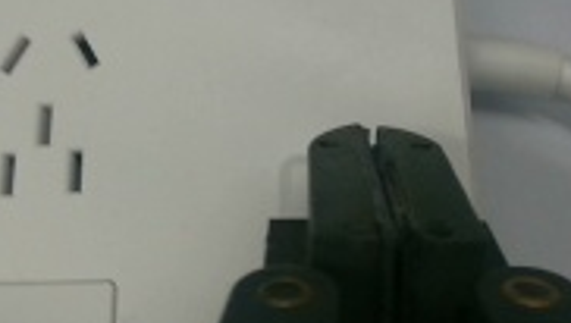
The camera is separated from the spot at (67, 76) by five inches.
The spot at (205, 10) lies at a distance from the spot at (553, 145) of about three inches.
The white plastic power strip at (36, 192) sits five inches from the camera.
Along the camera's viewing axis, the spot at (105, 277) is five inches out.
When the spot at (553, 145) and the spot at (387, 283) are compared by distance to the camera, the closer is the spot at (387, 283).
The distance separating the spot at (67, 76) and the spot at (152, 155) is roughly one inch.
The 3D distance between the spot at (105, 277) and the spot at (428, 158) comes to two inches.
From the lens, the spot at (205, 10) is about five inches away.
